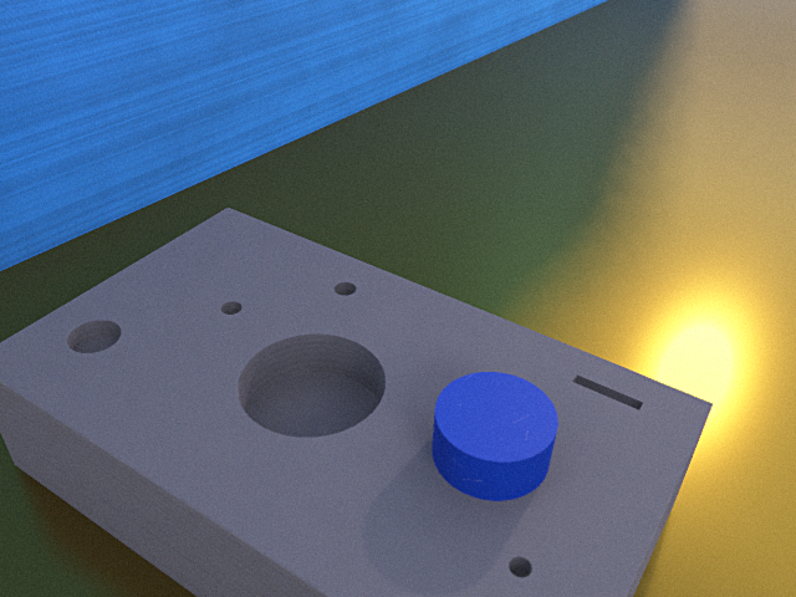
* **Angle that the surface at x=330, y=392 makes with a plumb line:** 90°
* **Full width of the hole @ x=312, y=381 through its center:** 5 cm
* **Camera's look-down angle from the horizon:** 38°
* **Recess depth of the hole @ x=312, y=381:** 2 cm
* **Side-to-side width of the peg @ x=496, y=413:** 3 cm
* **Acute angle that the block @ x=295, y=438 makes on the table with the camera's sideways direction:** 33°
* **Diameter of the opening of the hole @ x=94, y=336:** 2 cm
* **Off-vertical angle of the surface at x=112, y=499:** 0°
